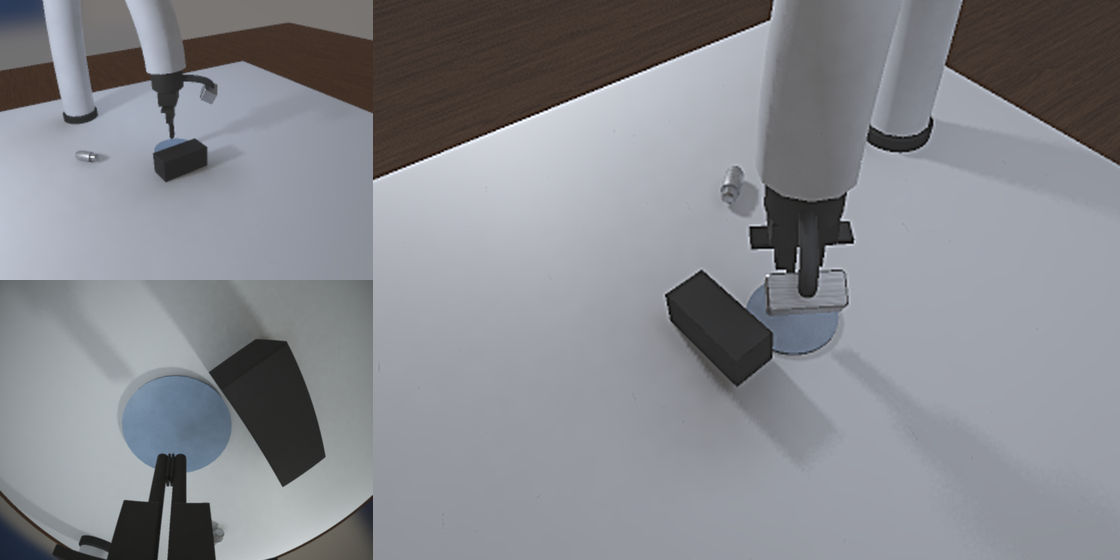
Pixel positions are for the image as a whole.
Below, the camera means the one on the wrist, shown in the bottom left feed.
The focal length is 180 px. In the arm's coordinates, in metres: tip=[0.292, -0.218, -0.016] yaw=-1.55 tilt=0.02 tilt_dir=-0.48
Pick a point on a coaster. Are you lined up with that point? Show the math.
Coaster: at (176, 421)
Spot straight below the gripper: (174, 436)
Error right in the picture ≈ 0.002 m
Error up in the picture ≈ 0.014 m
Picture right, in the arm's axes = (cos(yaw), sin(yaw)) = (cos(-1.55), sin(-1.55)) = (0.021, -1.000)
Picture up, in the arm's axes = (-sin(yaw), cos(yaw)) = (1.000, 0.021)
Move = error right × picture right + error up × picture up = 0.002 × (0.021, -1.000) + 0.014 × (1.000, 0.021) = (0.014, -0.002) m
Goal = tip + move = (0.292, -0.218) + (0.014, -0.002) = (0.306, -0.220) m
Length of the move = √(0.014² + (-0.002)²) = 0.014 m
Lined up (within 0.02 m)? 0.014 < 0.02, so yes
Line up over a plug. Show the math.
Plug: at (218, 536)
Spot straight below the gripper: (174, 436)
Error right in the picture ≈ 0.053 m
Error up in the picture ≈ -0.153 m
Picture right, in the arm's axes = (cos(yaw), sin(yaw)) = (cos(-1.55), sin(-1.55)) = (0.021, -1.000)
Picture up, in the arm's axes = (-sin(yaw), cos(yaw)) = (1.000, 0.021)
Move = error right × picture right + error up × picture up = 0.053 × (0.021, -1.000) + (-0.153) × (1.000, 0.021) = (-0.152, -0.056) m
Goal = tip + move = (0.292, -0.218) + (-0.152, -0.056) = (0.140, -0.274) m
Length of the move = √((-0.152)² + (-0.056)²) = 0.162 m
Lined up before the move (within 0.02 m)? 0.162 ≥ 0.02, so no
